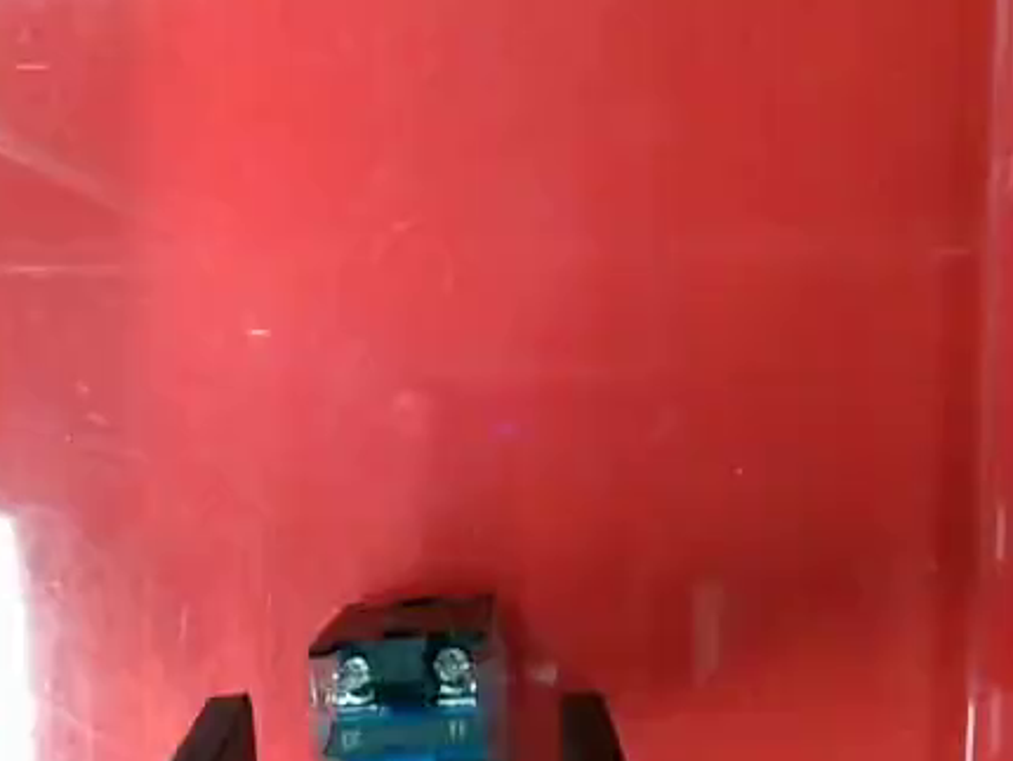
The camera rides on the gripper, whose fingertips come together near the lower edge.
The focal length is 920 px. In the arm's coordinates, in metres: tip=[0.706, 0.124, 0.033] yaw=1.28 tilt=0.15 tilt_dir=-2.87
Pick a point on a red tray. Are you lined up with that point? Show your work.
Red tray: at (677, 241)
Where the gripper would land: (412, 728)
Gap right in the picture ≈ 0.048 m
Gap up in the picture ≈ 0.086 m
Picture right, in the arm's axes = (cos(yaw), sin(yaw)) = (cos(1.28), sin(1.28)) = (0.287, 0.958)
Picture up, in the arm's axes = (-sin(yaw), cos(yaw)) = (-0.958, 0.287)
Move = gap right × picture right + gap up × picture up = 0.048 × (0.287, 0.958) + 0.086 × (-0.958, 0.287) = (-0.069, 0.071) m
New position = tip + move = (0.706, 0.124) + (-0.069, 0.071) = (0.637, 0.195) m
Length of the move = √((-0.069)² + 0.071²) = 0.099 m
Lined up (within 0.02 m)? 0.099 ≥ 0.02, so no
